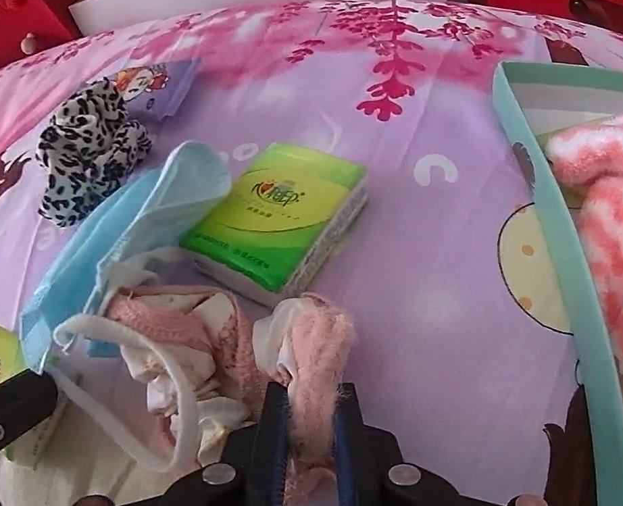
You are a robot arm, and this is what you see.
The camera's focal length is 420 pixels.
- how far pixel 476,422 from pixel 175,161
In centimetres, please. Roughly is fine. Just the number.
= 13
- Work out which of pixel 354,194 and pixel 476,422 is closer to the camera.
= pixel 476,422
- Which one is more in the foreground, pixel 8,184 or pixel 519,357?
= pixel 519,357
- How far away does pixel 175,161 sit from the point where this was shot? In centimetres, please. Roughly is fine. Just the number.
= 14
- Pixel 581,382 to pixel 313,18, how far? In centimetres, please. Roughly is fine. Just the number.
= 29
